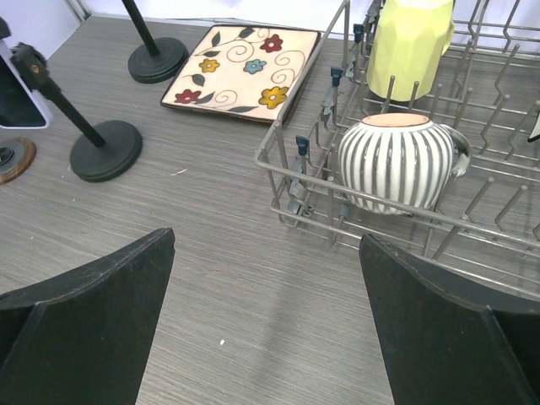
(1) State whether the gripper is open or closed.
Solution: The gripper is open.
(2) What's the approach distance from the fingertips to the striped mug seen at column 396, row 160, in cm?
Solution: About 11.6 cm, forward only.
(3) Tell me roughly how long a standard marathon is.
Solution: A standard marathon is about 42.2 kilometres long.
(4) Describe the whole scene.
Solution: A metal wire rack holding a striped mug and a yellow cup stands on a grey wood-grain surface. Behind it is a cream square panel decorated with flowers, and stands with round black bases are at the upper left. Two dark gripper fingers reach in from the bottom of the view.
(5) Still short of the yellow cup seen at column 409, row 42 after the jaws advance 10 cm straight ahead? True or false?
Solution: True
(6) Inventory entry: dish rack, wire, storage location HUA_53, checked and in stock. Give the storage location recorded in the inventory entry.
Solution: The storage location is HUA_53.
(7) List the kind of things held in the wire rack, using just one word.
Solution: Mugs
